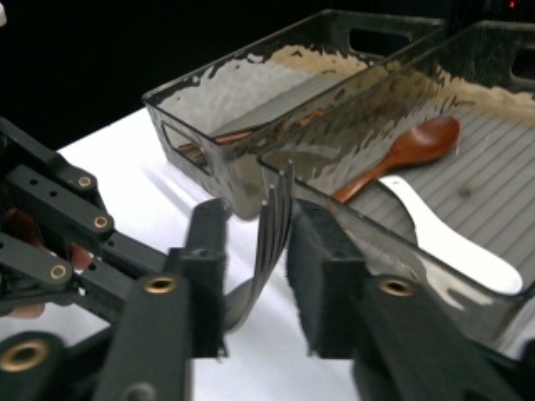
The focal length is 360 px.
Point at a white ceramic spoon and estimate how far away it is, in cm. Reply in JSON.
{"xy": [470, 259], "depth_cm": 21.1}
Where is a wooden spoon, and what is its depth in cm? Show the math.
Position in the image: (423, 144)
Edges: (353, 179), (458, 126)
Span in the image = sqrt((458 - 353)**2 + (179 - 126)**2) = 118 px
True span ~ 9.9 cm
Distance = focal length * true span / span in the image = 360 * 9.9 / 118 = 30.2 cm
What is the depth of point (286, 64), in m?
0.444
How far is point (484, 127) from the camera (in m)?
0.322
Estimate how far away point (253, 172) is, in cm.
28.2
